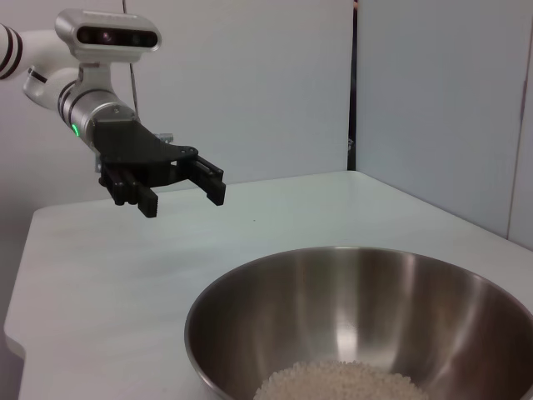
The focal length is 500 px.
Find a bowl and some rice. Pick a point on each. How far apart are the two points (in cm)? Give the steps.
Bowl: pixel (332, 292), depth: about 42.6 cm
Rice: pixel (341, 382), depth: about 38.4 cm
Gap in the image plane: about 6.0 cm
Depth gap = 42.6 - 38.4 = 4.2 cm
Total distance = sqrt(gap in the image plane^2 + depth gap^2) = sqrt(6.0^2 + 4.2^2) = 7.3 cm
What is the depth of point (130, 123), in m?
0.508
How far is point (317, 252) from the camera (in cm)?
42.7
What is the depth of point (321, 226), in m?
0.735
